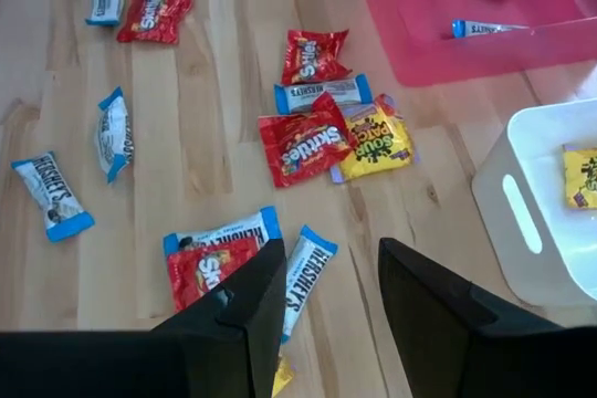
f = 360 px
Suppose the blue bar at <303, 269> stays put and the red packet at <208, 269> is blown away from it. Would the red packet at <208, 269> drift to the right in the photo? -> no
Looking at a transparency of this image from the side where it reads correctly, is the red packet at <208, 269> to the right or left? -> left
